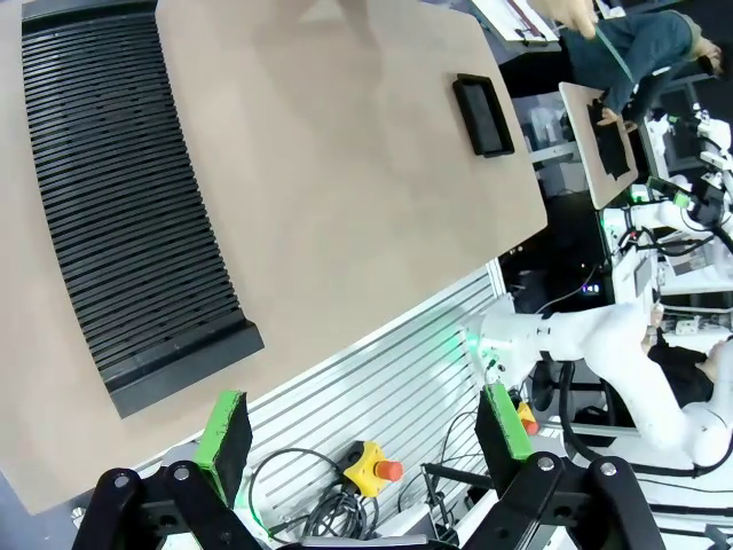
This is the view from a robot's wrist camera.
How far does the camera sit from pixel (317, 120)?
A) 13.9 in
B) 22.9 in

B

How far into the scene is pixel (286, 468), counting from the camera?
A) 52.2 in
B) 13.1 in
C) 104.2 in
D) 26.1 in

D

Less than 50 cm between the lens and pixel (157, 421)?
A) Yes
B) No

A

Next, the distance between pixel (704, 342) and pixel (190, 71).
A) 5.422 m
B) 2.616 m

A

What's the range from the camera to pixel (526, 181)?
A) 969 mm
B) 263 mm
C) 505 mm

A

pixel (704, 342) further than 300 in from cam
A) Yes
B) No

B

